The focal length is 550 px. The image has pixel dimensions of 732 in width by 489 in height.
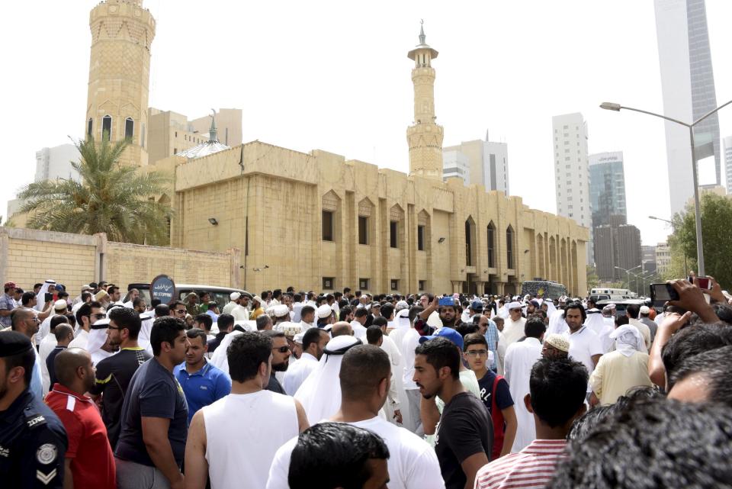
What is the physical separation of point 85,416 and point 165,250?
18.1 m

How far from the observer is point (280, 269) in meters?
24.7

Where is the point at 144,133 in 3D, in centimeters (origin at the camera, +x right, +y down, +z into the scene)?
(-1339, -673, 3325)

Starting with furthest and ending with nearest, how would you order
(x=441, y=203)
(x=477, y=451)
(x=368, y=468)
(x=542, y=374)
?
(x=441, y=203), (x=477, y=451), (x=542, y=374), (x=368, y=468)

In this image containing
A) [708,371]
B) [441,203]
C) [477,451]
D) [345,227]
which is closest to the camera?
[708,371]

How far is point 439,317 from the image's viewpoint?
8.71 metres

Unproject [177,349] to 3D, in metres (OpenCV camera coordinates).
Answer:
(-1.23, 0.69, 3.60)

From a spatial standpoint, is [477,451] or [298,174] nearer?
[477,451]

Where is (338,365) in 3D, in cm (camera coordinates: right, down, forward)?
(-20, 87, 395)

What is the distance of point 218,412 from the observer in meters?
2.97

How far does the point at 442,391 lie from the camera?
328cm

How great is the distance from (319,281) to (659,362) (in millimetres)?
23076

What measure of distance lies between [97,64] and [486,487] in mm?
35476

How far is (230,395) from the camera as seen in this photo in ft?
10.0

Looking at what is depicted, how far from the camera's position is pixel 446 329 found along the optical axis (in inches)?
203

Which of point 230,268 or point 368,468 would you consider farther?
point 230,268

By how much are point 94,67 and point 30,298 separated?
27.9m

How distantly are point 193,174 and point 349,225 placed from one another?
8126mm

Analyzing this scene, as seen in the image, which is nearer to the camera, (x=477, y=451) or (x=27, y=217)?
(x=477, y=451)

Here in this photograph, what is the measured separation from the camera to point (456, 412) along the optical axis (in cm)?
304

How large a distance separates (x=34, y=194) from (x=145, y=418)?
19.3 metres

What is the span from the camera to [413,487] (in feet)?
7.66

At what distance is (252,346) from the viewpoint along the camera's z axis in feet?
10.4
